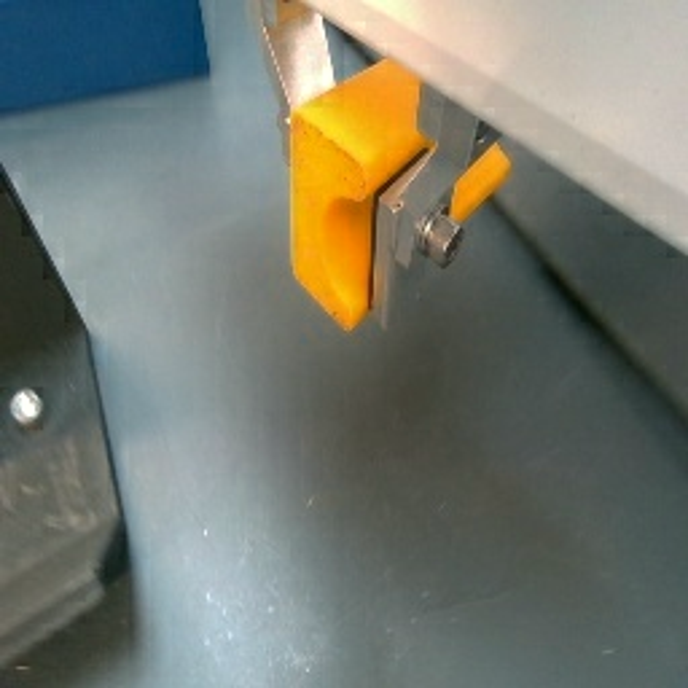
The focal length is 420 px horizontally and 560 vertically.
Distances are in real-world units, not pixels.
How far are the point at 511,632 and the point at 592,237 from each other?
5.40 inches

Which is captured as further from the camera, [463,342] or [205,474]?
[463,342]

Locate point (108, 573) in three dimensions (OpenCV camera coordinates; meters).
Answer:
(-0.077, 0.058, 0.140)

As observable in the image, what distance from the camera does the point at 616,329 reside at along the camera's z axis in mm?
183

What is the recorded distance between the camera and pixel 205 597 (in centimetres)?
13.8

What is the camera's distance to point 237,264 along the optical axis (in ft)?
0.69

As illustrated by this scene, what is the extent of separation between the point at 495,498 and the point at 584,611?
0.04 m

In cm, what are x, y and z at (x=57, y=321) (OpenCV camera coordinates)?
(-11.5, -0.7, 17.1)

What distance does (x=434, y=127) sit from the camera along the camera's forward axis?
0.10 metres

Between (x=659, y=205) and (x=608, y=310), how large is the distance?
14.4 cm

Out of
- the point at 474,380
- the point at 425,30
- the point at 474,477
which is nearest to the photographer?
the point at 425,30

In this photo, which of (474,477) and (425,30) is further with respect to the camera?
(474,477)

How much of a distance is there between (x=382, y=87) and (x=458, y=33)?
0.05m

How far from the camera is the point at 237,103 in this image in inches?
10.95

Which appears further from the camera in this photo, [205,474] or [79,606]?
[205,474]

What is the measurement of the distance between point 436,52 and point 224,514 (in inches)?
5.05

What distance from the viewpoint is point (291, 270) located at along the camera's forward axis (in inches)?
8.20

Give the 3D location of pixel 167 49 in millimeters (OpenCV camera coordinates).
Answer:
(-111, -146, 275)

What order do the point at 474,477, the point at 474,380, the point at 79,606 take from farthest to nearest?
the point at 474,380
the point at 474,477
the point at 79,606

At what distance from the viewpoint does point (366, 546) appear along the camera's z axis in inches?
5.80

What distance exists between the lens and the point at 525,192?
21.5 centimetres

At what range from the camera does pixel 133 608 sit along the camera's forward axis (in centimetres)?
13.6

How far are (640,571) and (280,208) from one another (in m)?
0.20
